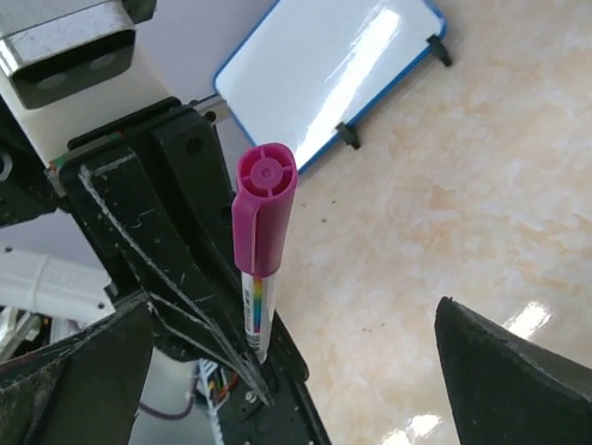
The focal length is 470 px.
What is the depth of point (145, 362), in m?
0.14
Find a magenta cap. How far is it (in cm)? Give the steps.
Position in the image: (266, 170)
Endpoints: (232, 205), (290, 213)
Span in pixels = sqrt((290 - 232)^2 + (213 - 205)^2) = 59 px
Actual span ≈ 1.2 cm
Distance from the camera = focal length * actual span / span in pixels = 470 * 1.2 / 59 = 9.6 cm
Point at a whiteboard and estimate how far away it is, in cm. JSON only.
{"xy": [351, 25], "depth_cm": 60.3}
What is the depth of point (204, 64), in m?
0.69
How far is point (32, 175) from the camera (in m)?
0.27
